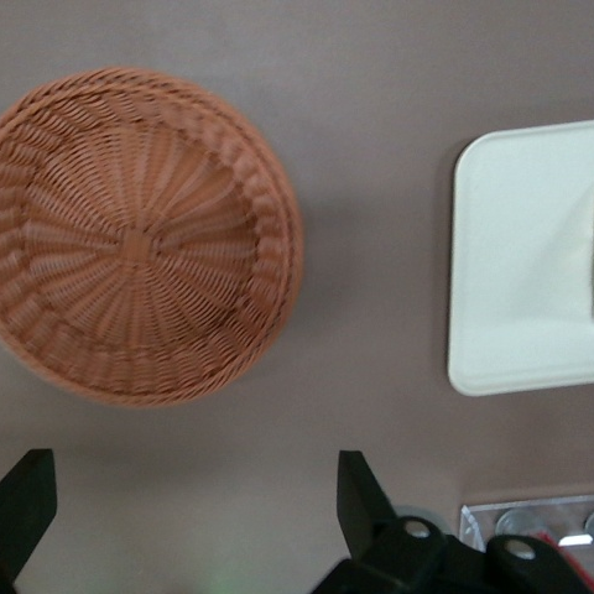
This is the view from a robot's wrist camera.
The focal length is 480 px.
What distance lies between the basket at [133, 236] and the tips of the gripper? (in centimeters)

31.4 centimetres

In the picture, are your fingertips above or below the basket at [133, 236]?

Below

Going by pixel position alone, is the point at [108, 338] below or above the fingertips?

Above

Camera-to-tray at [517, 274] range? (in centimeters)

47.2 centimetres

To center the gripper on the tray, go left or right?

Right

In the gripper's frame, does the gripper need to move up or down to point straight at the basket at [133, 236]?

Up

